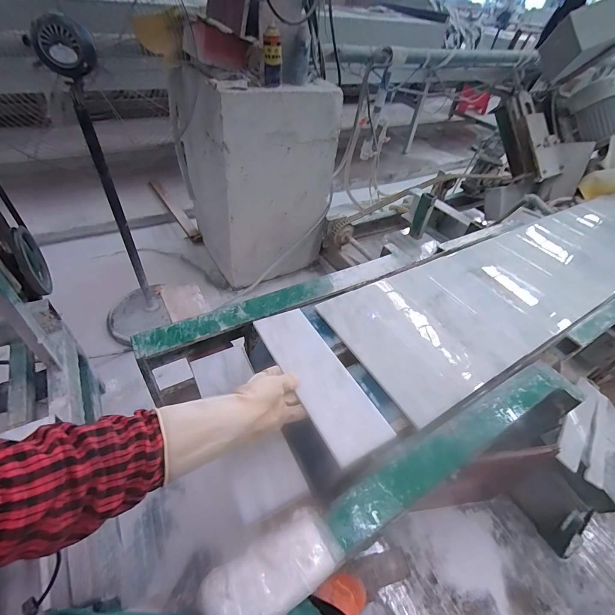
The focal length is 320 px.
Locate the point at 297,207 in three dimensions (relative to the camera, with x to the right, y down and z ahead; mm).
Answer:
(-49, -485, 1574)

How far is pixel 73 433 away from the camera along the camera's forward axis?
0.317 m

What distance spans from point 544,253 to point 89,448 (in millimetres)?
1181

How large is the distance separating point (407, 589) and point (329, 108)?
1.711 metres

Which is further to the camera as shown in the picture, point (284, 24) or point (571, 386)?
point (284, 24)

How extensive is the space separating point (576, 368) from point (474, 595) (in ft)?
2.469

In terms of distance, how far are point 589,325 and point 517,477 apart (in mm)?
476

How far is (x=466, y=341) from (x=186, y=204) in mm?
2102

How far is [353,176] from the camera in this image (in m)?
2.607

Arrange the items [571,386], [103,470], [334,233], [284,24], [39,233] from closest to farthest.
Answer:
[103,470] < [571,386] < [284,24] < [334,233] < [39,233]

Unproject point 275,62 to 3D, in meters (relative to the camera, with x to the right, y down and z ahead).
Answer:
(-0.113, -0.865, 1.142)

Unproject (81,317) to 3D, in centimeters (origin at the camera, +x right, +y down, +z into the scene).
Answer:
(-135.1, 5.8, 192.8)

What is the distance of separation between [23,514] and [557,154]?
1722 mm

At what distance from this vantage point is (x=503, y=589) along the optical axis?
0.958 metres

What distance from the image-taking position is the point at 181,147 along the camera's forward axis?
142.5 centimetres

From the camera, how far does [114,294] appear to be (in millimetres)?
1953

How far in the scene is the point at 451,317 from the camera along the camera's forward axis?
0.689 m

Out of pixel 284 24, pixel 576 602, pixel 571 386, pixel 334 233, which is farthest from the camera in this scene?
pixel 334 233

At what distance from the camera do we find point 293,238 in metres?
1.673

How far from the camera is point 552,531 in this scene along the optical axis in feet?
3.341

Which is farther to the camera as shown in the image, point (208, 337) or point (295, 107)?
point (295, 107)

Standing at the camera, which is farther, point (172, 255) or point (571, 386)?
point (172, 255)

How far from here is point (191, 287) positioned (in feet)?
2.642
